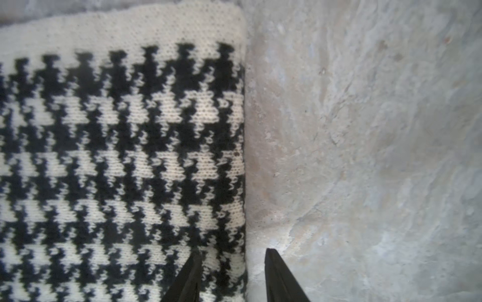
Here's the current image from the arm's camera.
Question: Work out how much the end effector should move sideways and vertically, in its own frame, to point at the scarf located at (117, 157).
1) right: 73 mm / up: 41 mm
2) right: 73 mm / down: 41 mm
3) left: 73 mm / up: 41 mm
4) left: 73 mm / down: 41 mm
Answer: 3)

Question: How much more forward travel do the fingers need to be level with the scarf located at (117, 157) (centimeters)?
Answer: 2.9 cm

